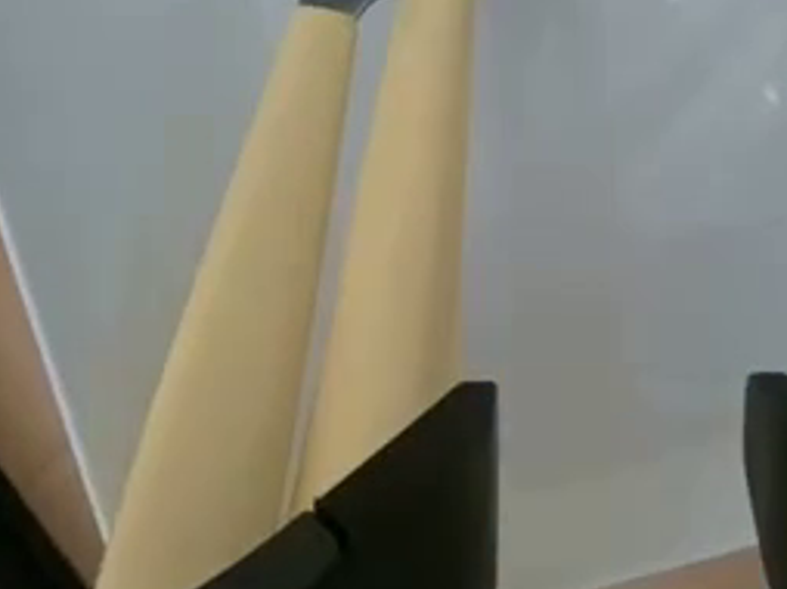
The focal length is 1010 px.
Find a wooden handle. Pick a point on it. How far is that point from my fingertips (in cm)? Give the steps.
Where the fingertips would meet: at (612, 411), depth ~ 11.0 cm
Wooden handle: at (212, 460), depth ~ 11.7 cm
Ahead = object depth - fingertip depth = 11.7 - 11.0 = 0.7 cm
Right of the fingertips ~ -4.6 cm
Down from the fingertips ~ 0.7 cm
Total distance = sqrt(ahead**2 + right**2 + down**2) = sqrt(0.7**2 + (-4.6)**2 + 0.7**2) = 4.7 cm
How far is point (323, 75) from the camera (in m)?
0.140
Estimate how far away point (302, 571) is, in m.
0.065
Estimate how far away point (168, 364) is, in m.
0.124
